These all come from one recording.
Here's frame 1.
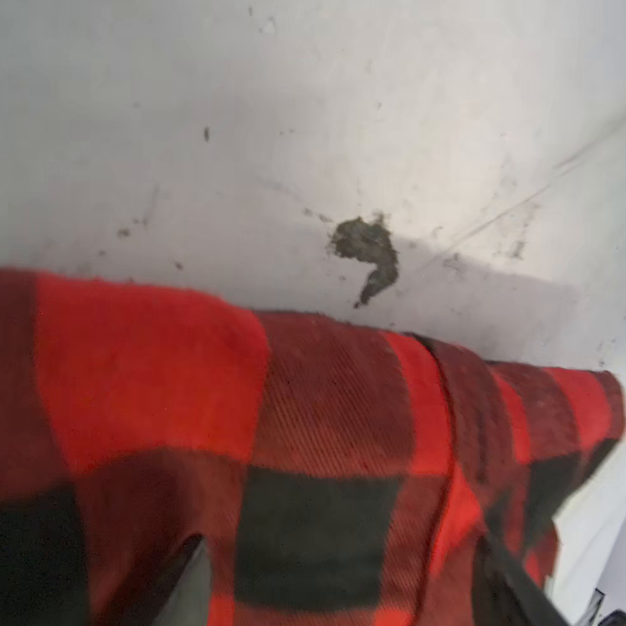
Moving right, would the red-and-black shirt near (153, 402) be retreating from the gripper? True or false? false
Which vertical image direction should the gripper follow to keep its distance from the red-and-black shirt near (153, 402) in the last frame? down
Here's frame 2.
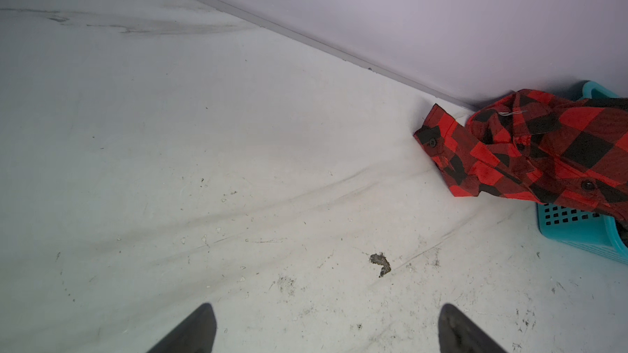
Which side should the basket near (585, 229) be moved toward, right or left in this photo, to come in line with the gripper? left
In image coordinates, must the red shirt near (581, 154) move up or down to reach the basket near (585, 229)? down
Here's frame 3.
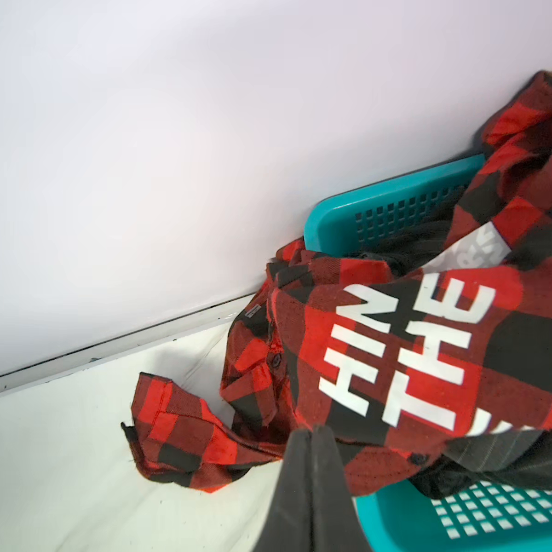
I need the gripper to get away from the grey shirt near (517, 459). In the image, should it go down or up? up
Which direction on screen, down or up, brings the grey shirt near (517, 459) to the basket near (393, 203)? up
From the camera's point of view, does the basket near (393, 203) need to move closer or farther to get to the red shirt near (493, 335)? closer
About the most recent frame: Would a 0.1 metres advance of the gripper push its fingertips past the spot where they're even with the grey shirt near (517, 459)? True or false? true
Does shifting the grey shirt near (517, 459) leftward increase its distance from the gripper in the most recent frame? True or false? false
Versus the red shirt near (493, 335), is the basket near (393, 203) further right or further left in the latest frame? left
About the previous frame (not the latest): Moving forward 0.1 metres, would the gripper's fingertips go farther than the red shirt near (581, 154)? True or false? false
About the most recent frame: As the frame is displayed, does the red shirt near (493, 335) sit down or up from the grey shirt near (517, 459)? up
